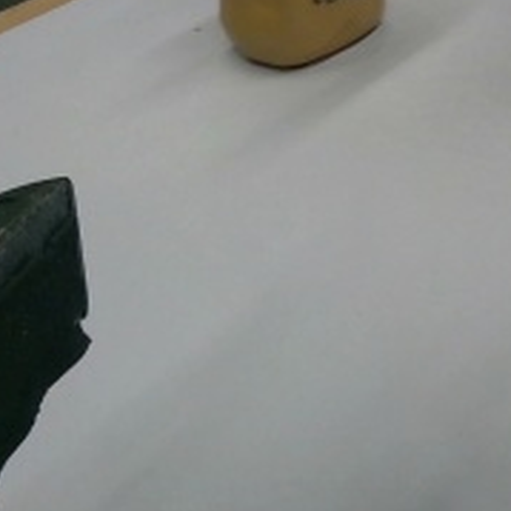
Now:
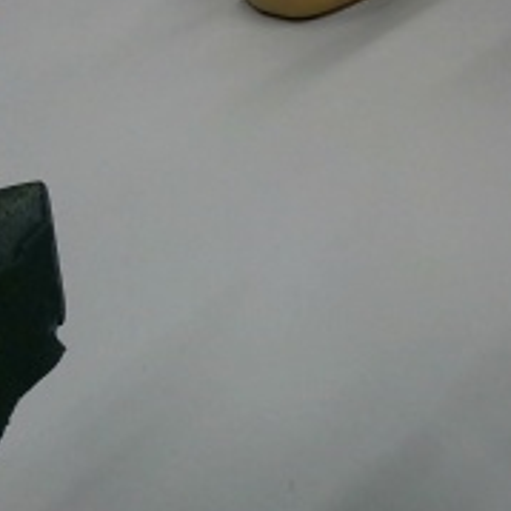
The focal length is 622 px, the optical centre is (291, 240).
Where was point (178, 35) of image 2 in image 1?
[169, 86]
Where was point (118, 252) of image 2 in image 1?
[106, 324]
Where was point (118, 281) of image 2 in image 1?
[105, 355]
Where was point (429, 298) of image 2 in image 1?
[408, 373]
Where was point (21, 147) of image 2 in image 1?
hidden
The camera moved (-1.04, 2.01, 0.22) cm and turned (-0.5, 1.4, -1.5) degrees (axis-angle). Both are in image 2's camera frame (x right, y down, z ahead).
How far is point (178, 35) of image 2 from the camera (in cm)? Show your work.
Same point in image 1: (169, 86)
Lens distortion: small
Corrected for the turn = (169, 86) rotated by (0.5, -1.4, 1.5) degrees = (157, 76)
Disparity in y = 76 - 35 = 41 px
Pixels from centre = 76 - 240 = -164 px
Depth = (focal length * move down - pixels from centre * move ahead) / disparity = (622 * 2.01 - (-164) * 0.22) / 41 = (1250.22 - (-36.08)) / 41 = 1286.3 / 41 = 31.4 cm
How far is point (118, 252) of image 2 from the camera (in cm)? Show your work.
Same point in image 1: (106, 324)
Lens distortion: small
Corrected for the turn = (106, 324) rotated by (0.5, -1.4, 1.5) degrees = (87, 314)
Disparity in y = 314 - 252 = 62 px
Pixels from centre = 314 - 240 = 74 px
Depth = (focal length * move down - pixels from centre * move ahead) / disparity = (622 * 2.01 - 74 * 0.22) / 62 = (1250.22 - 16.28) / 62 = 1233.94 / 62 = 19.9 cm
